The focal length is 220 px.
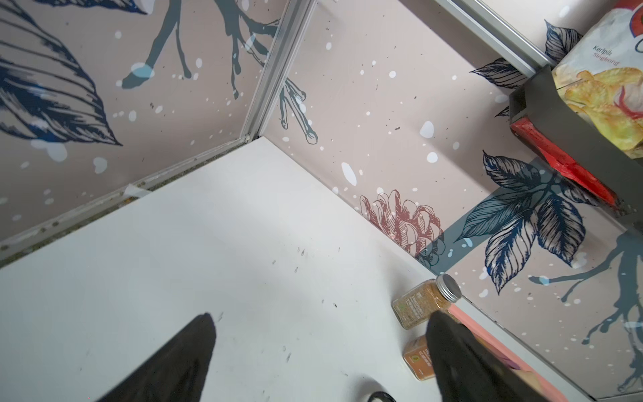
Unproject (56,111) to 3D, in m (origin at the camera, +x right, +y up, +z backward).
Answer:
(-0.268, 0.081, -0.229)

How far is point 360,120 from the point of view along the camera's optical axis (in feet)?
1.73

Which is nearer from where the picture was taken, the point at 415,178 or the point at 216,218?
the point at 216,218

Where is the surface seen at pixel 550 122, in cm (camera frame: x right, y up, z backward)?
(29.9, 8.9, -29.2)

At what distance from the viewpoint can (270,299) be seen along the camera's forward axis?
323 millimetres

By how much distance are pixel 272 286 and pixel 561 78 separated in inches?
19.57

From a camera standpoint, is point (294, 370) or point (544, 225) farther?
point (544, 225)

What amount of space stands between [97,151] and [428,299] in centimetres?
52.5

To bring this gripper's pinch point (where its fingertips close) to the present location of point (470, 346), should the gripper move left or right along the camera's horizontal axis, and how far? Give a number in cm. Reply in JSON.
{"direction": "right", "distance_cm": 4.8}

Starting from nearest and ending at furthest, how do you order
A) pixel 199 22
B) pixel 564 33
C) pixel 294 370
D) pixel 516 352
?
pixel 294 370 < pixel 199 22 < pixel 564 33 < pixel 516 352

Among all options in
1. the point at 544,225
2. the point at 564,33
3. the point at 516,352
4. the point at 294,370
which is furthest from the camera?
the point at 516,352

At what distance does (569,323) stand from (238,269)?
82.6 centimetres

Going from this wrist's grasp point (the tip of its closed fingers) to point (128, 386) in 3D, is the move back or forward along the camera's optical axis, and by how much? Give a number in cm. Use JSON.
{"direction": "back", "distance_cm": 3.5}

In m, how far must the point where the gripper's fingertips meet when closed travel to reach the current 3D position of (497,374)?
0.06

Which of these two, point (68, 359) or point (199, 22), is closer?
point (68, 359)

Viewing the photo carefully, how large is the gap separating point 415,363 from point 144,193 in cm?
50.6

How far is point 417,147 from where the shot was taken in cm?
51.6

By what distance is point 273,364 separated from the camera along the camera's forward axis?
0.899 feet

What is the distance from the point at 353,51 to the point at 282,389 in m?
0.55

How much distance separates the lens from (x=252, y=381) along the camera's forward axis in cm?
25.3

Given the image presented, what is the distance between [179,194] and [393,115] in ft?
1.45

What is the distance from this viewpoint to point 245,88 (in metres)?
0.49

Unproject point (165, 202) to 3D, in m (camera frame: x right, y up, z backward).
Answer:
(-0.228, -0.008, -0.334)

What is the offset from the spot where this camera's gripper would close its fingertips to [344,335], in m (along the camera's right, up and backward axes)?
(0.038, -0.150, -0.251)

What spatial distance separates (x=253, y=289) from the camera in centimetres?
31.9

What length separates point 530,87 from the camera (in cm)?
34.3

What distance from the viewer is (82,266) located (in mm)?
240
